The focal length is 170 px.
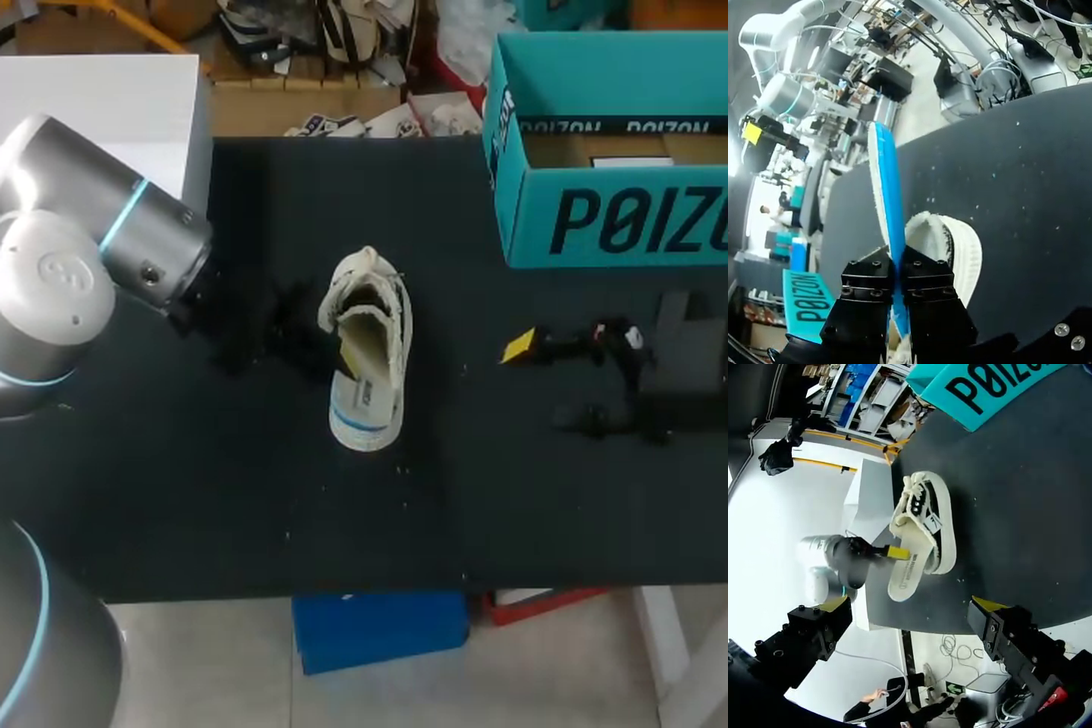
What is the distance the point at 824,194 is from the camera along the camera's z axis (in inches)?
46.04

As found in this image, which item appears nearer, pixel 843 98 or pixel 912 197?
pixel 912 197

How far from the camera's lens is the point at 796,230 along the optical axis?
9.767 feet

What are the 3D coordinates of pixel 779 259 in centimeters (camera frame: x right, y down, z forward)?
(-143.4, 86.0, 124.8)

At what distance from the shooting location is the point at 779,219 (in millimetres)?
3006

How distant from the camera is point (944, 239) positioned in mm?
113

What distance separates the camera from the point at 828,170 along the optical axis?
3.970ft

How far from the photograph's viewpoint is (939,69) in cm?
75.0

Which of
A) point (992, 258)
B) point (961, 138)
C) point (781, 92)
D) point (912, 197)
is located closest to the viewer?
point (992, 258)

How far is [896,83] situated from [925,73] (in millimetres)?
438

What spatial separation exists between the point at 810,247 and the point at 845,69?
2.036 m

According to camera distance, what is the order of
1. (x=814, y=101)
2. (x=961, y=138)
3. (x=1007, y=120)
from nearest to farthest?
1. (x=1007, y=120)
2. (x=961, y=138)
3. (x=814, y=101)

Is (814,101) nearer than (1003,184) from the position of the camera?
No

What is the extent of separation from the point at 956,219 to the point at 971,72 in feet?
4.003

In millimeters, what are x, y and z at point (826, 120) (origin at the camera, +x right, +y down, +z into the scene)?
(-1855, -1436, 3223)

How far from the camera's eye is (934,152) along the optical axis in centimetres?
23.5

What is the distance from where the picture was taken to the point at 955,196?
0.185 metres

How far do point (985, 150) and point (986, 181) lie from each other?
0.037 meters

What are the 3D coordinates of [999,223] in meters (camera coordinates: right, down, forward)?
(0.085, 0.038, 0.136)

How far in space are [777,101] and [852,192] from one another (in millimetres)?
347

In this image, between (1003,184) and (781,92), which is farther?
(781,92)

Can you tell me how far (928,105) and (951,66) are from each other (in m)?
0.653

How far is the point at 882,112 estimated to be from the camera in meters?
1.840
